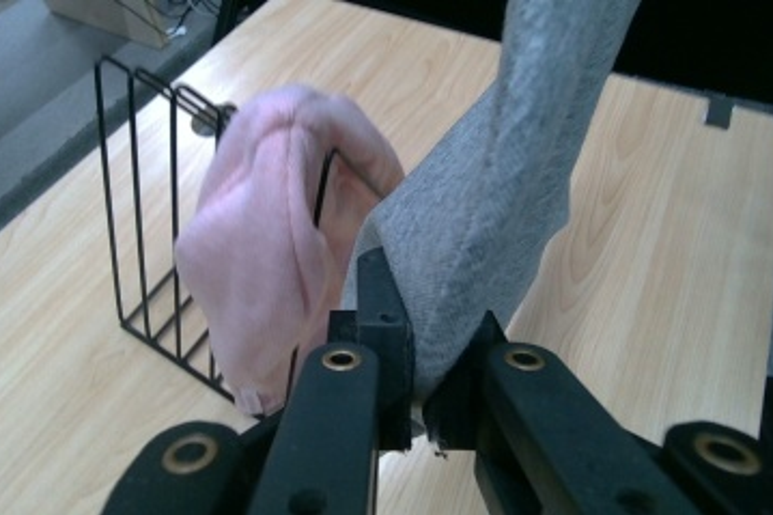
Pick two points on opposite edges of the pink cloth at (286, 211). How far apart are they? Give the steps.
Real size ≈ 15.5 cm
Edges: (216, 358), (341, 98)
Size in the image = √((341 - 216)² + (358 - 98)²) = 288 px
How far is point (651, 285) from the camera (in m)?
0.36
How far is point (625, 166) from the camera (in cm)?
42.3
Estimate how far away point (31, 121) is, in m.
1.39
